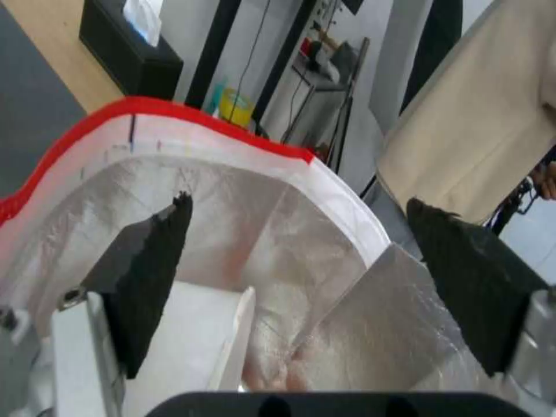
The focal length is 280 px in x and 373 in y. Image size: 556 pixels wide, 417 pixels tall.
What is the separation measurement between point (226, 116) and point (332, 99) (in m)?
1.521

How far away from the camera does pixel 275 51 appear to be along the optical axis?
129.5 cm

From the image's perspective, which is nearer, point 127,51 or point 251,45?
point 127,51

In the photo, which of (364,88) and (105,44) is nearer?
(105,44)

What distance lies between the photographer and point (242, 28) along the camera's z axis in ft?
3.379

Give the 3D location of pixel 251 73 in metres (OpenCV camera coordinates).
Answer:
(-0.120, -0.449, 1.249)

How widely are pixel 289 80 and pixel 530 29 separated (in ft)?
3.618

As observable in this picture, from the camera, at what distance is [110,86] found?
655 mm

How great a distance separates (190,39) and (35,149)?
551 mm

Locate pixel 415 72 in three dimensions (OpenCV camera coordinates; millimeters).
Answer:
(655, -486, 1331)

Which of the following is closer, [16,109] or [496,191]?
[16,109]

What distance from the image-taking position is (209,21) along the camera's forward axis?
89.3 cm

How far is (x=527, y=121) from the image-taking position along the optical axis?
0.661 m

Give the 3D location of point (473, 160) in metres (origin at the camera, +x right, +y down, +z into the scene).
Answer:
(0.500, -0.092, 0.713)

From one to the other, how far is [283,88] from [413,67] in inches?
26.72

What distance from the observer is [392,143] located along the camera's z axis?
850 mm

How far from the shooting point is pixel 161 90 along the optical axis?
2.285 feet

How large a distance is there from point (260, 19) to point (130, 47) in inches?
24.10

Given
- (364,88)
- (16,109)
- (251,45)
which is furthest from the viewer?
(364,88)

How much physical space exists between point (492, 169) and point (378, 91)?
3.358ft

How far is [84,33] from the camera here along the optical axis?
66.3 centimetres

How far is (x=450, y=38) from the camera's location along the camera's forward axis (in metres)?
1.317

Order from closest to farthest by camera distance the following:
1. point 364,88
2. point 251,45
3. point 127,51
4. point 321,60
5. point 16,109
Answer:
point 16,109 → point 127,51 → point 251,45 → point 321,60 → point 364,88
